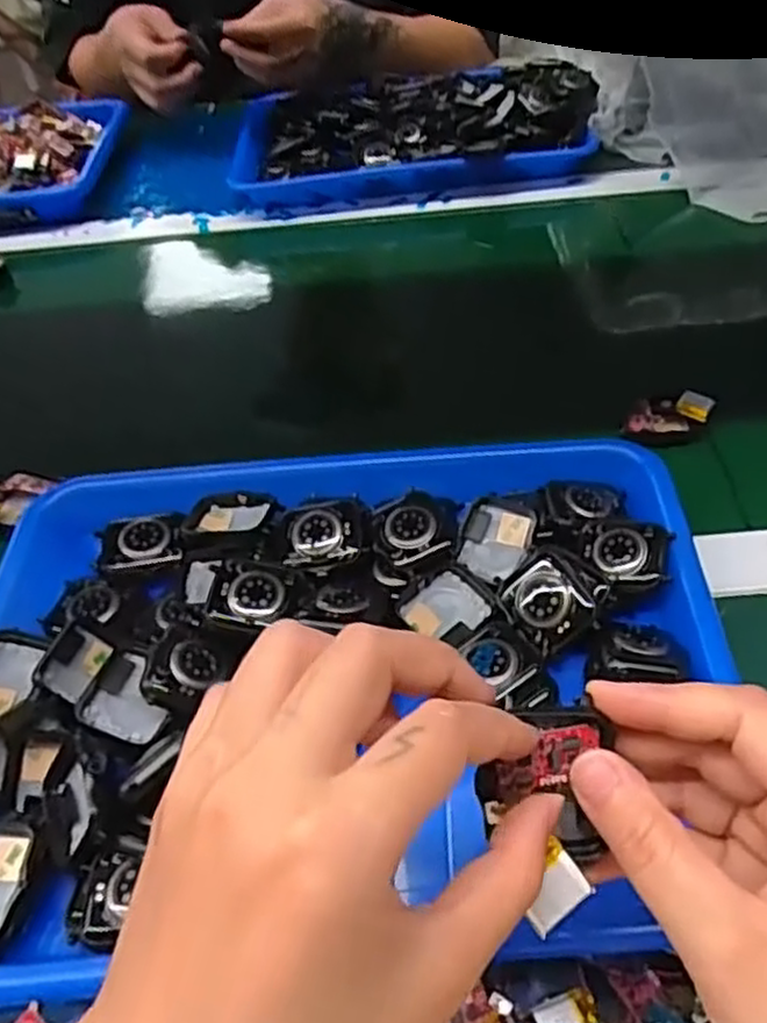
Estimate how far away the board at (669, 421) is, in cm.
48.9
